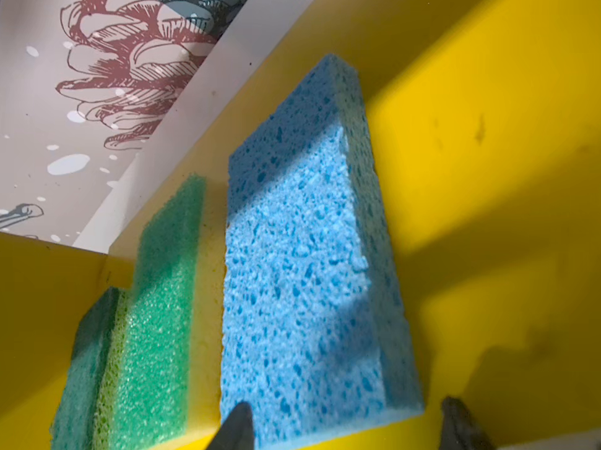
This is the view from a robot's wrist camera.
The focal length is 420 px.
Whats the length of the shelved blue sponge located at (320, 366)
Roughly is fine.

0.11 meters

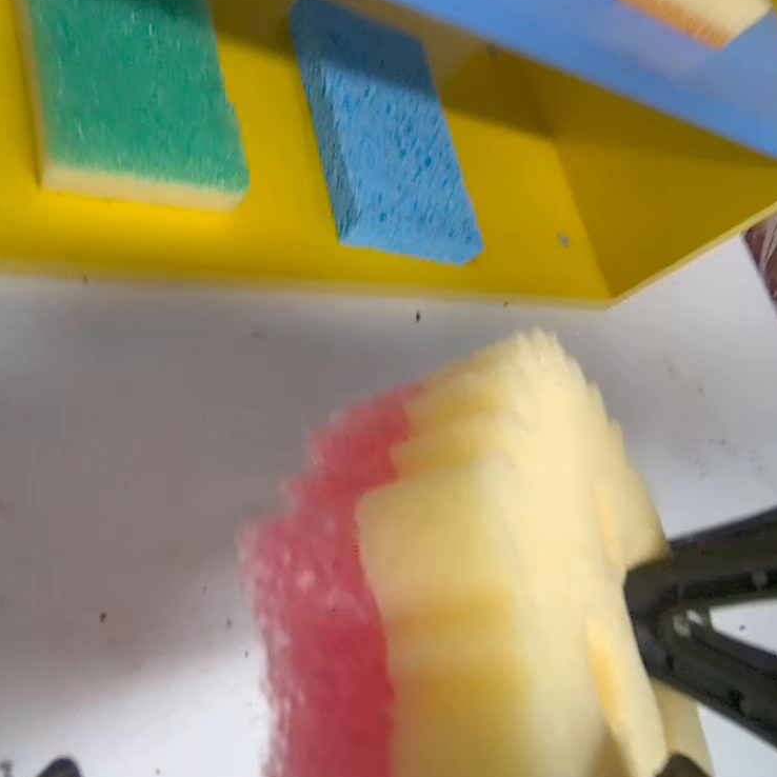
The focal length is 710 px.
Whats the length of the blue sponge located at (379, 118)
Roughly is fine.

0.12 meters

